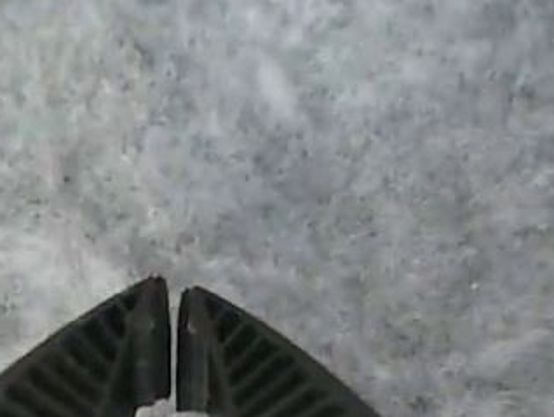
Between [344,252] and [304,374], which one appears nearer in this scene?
[304,374]

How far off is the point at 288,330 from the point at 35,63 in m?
0.07

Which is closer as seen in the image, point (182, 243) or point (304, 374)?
point (304, 374)

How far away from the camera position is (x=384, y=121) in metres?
0.14

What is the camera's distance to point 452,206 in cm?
14.3

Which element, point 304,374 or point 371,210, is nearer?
point 304,374

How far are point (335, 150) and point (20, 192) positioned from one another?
0.06 m

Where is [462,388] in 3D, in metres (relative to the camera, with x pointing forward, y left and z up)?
(0.152, -0.035, -0.034)

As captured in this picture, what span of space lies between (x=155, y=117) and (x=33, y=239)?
0.03 metres

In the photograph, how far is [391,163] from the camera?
0.14m

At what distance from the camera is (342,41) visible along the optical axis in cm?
13.1

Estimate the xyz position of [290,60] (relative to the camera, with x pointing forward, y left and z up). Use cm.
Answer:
(13.1, -0.2, 2.5)

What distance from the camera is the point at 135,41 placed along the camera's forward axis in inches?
4.99

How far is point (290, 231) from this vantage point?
0.459 feet

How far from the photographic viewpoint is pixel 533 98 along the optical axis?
13.9 centimetres

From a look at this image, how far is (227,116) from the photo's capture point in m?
0.13

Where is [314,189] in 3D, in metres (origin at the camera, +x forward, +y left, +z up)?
(0.139, -0.007, 0.003)

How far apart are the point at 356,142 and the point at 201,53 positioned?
1.22 inches

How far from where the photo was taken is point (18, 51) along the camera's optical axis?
0.410 ft

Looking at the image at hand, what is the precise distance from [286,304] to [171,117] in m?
0.04

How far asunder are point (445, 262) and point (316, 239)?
0.97 inches
